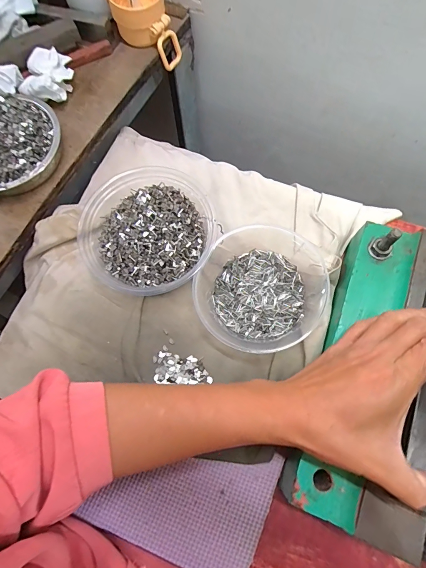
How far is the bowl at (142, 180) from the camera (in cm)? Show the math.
Opposite edges: (77, 231), (218, 231)
Physical span ≈ 15.0 cm
Span in the image = 218 − 77 = 141 px
Focal length ≈ 330 px
Distance = focal length × physical span ÷ span in the image = 330 × 15.0 ÷ 141 = 35.1 cm
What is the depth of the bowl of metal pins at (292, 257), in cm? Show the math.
Opposite edges: (192, 289), (329, 289)
Physical span ≈ 13.8 cm
Span in the image = 329 − 192 = 137 px
Distance = focal length × physical span ÷ span in the image = 330 × 13.8 ÷ 137 = 33.2 cm
